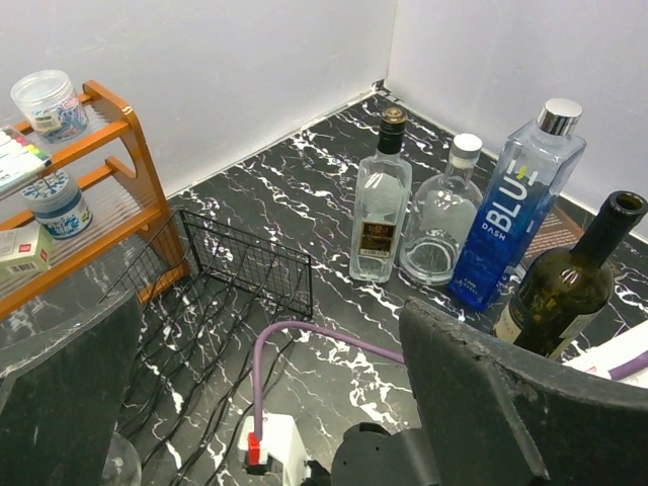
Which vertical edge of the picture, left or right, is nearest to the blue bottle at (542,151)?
right
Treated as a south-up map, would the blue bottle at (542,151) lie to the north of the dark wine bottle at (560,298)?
no
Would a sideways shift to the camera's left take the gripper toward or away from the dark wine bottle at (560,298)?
away from
